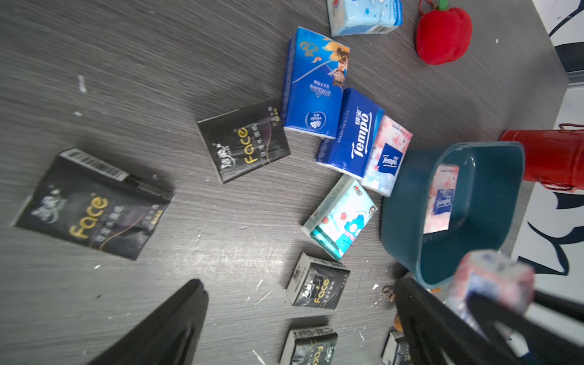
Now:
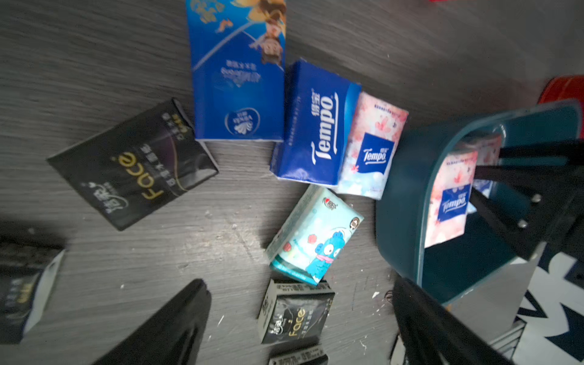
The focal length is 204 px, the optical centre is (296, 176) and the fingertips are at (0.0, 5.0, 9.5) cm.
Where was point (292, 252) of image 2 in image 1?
[328, 224]
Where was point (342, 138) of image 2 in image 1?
[371, 143]
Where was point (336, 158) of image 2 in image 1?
[365, 157]
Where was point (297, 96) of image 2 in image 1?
[347, 110]
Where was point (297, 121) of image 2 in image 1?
[345, 126]
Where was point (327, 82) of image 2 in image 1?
[366, 104]
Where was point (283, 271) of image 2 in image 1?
[319, 240]
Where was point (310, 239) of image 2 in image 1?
[342, 216]
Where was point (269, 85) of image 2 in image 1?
[334, 99]
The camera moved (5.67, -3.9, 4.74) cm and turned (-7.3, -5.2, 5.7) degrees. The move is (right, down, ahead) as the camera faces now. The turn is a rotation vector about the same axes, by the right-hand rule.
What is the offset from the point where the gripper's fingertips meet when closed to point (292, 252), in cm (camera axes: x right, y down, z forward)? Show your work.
Same point in image 1: (328, 224)
Lens distortion: small
With the camera's turn undone = (328, 224) rotated by (7.3, 5.2, -5.7) degrees = (350, 194)
Disparity in x = 350 - 292 = 58 px
Pixels from centre = 350 - 296 = 54 px
Depth = (focal length * move right - pixels from centre * move ahead) / disparity = (204 * 5.67 - 54 * 4.74) / 58 = (1156.68 - 255.96) / 58 = 900.72 / 58 = 15.5 cm
Right of the camera ~ -0.3 cm
Down from the camera ~ 5.4 cm
Offset = (right, down, depth) - fingertips = (-0.3, 5.4, 15.5) - (0.0, 5.0, 9.5) = (-0.3, 0.4, 6.0) cm
Would the fingertips close on that exact spot? no
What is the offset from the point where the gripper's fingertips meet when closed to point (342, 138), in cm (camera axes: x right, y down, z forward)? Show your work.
Same point in image 1: (371, 143)
Lens distortion: small
With the camera's turn undone = (371, 143) rotated by (7.3, 5.2, -5.7) degrees = (390, 105)
Disparity in x = 390 - 342 = 48 px
Pixels from centre = 390 - 296 = 94 px
Depth = (focal length * move right - pixels from centre * move ahead) / disparity = (204 * 5.67 - 94 * 4.74) / 48 = (1156.68 - 445.56) / 48 = 711.12 / 48 = 14.8 cm
Right of the camera ~ 3.4 cm
Down from the camera ~ -2.6 cm
Offset = (right, down, depth) - fingertips = (3.4, -2.6, 14.8) - (0.0, 5.0, 9.5) = (3.4, -7.6, 5.3) cm
Would the fingertips close on that exact spot? no
